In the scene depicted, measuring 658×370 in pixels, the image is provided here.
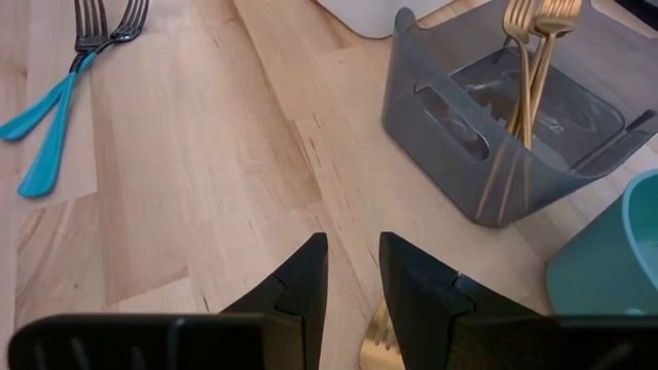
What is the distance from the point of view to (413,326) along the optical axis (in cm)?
7.9

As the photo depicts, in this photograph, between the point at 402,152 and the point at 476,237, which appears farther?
the point at 402,152

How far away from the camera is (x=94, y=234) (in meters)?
0.207

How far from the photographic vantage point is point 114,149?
241 mm

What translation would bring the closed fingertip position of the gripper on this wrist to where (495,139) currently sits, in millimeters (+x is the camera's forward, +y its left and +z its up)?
(59, -75, 42)

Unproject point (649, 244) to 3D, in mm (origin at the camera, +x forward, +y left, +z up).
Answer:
(216, -211, -38)

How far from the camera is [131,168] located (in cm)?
23.3

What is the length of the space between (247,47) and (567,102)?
286mm

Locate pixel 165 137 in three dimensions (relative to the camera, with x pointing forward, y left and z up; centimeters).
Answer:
(24.8, 12.1, 3.7)

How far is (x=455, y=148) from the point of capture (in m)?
0.199

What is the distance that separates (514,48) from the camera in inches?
12.12

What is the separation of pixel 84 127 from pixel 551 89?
15.17 inches

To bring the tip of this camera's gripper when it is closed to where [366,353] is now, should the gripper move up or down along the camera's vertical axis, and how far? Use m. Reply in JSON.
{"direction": "down", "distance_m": 0.071}

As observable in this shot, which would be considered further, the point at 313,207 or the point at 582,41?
the point at 582,41

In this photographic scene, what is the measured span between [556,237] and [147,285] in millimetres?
261

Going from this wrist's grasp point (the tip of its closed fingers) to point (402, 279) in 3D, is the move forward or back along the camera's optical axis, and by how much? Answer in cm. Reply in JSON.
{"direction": "back", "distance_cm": 2.5}

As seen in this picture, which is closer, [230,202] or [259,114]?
[230,202]

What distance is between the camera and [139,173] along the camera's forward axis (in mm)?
232

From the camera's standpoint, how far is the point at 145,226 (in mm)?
212

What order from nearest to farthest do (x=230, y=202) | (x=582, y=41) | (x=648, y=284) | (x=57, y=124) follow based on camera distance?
(x=648, y=284)
(x=230, y=202)
(x=57, y=124)
(x=582, y=41)

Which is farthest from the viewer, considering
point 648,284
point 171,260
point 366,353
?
point 171,260

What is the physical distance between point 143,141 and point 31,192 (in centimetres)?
7.5

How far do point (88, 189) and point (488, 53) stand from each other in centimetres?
34.3

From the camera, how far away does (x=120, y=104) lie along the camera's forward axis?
10.35 inches

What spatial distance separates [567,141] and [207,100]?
0.291 m

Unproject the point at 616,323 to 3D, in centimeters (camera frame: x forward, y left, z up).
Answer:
(3.6, -3.1, -1.5)

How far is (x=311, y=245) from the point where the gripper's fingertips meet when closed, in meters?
0.021
